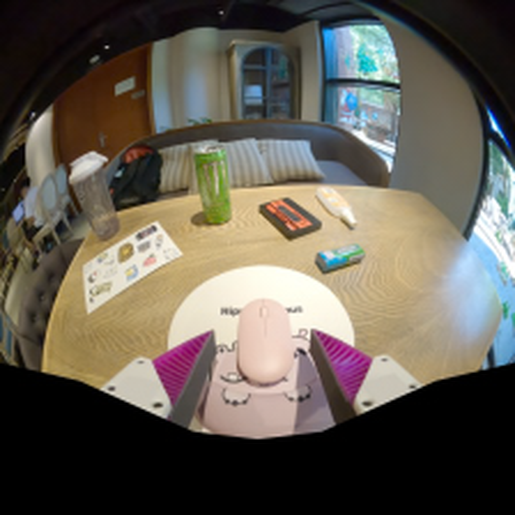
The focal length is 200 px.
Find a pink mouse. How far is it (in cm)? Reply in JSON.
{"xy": [265, 343], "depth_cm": 19.5}
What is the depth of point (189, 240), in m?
0.367
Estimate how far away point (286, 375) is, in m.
0.188
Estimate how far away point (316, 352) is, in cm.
12.9
